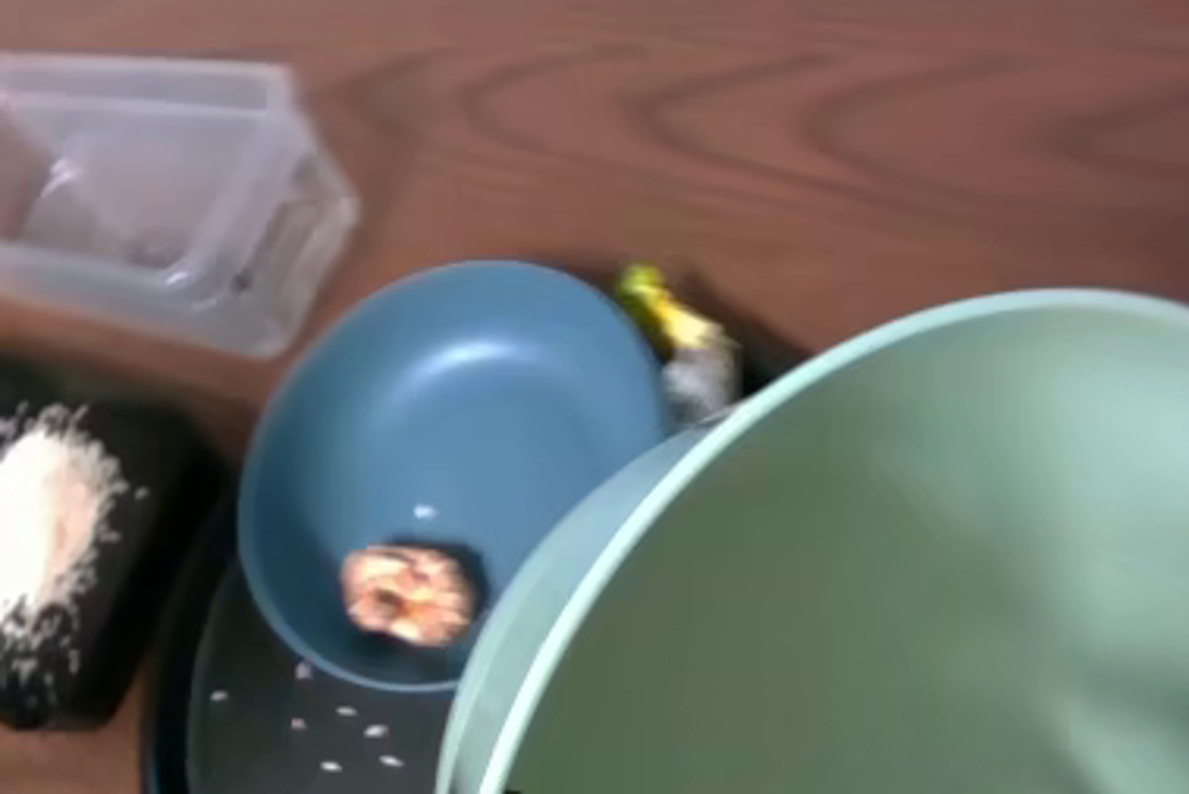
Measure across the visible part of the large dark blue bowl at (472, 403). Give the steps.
Actual size ≈ 20.6 cm
Edges: (282, 635), (580, 282)
Size in the image = √((580 - 282)² + (635 - 282)²) = 462 px
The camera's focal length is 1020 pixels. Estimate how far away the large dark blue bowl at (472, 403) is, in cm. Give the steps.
Distance = focal length · actual size / size in the image = 1020 · 20.6 / 462 = 45.5 cm
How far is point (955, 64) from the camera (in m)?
0.470
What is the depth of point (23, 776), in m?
0.546
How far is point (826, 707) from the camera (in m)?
0.141
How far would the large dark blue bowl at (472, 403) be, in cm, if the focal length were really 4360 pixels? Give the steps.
Distance = focal length · actual size / size in the image = 4360 · 20.6 / 462 = 194.4 cm
